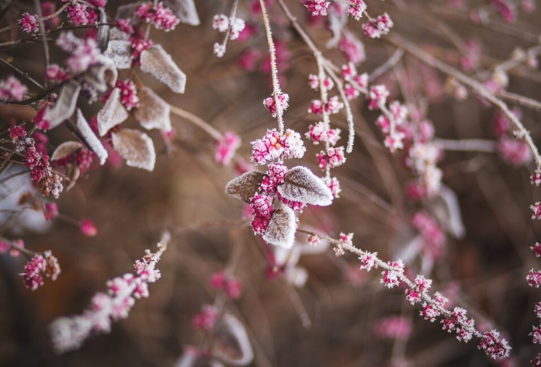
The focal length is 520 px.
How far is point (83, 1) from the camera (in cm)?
20.9
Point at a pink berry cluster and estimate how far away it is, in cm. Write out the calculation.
Pixel: (429, 301)
Edge pixels: (329, 238), (507, 355)
Size in pixels = √((507 - 329)² + (355 - 238)²) = 213 px
Actual size ≈ 8.5 cm
Depth = focal length · actual size / size in pixels = 520 · 8.5 / 213 = 20.8 cm
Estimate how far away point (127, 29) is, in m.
0.222
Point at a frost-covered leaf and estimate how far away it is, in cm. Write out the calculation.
Pixel: (305, 188)
Edge pixels: (284, 178), (332, 198)
Size in pixels = √((332 - 284)² + (198 - 178)²) = 52 px
Actual size ≈ 1.9 cm
Depth = focal length · actual size / size in pixels = 520 · 1.9 / 52 = 19.0 cm
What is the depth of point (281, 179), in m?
0.198
